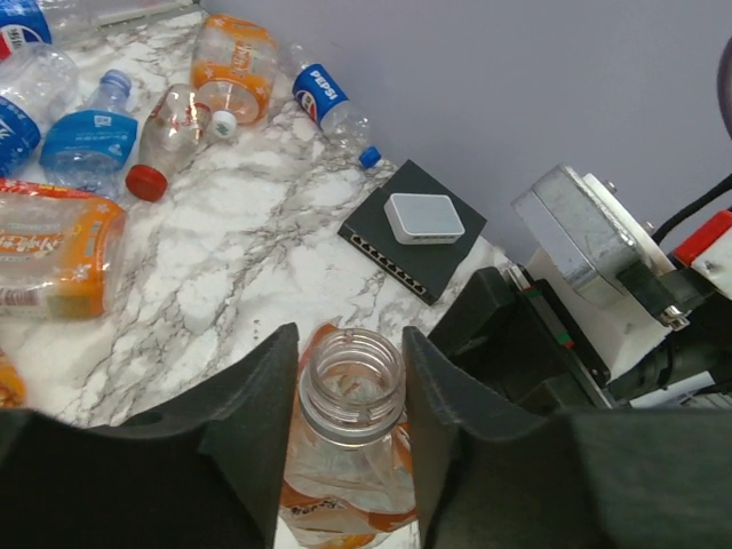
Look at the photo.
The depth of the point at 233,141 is 60 centimetres.
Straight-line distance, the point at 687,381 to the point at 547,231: 14 centimetres.
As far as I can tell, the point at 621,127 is 56 centimetres from the camera.
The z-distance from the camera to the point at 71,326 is 40 centimetres.
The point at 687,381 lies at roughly 22 centimetres from the camera.
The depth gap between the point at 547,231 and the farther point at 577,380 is 2 centimetres.
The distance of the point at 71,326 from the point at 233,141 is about 32 centimetres.
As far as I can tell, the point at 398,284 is 59 centimetres from the camera.
